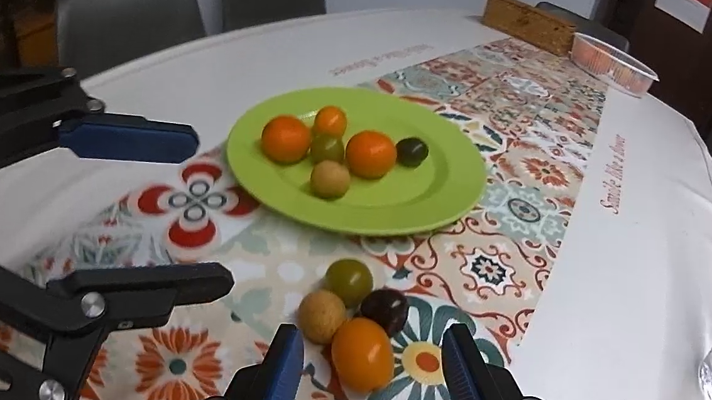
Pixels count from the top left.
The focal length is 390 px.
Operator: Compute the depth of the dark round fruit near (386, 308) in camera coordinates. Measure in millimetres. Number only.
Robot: 196
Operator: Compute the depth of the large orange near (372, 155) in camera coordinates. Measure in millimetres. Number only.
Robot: 288
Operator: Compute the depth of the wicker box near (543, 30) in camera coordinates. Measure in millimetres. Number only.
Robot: 855
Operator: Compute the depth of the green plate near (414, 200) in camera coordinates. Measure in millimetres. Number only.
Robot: 292
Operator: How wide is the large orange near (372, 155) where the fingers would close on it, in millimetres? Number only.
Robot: 38
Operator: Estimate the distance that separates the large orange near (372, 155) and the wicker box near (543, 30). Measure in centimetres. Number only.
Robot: 86.2
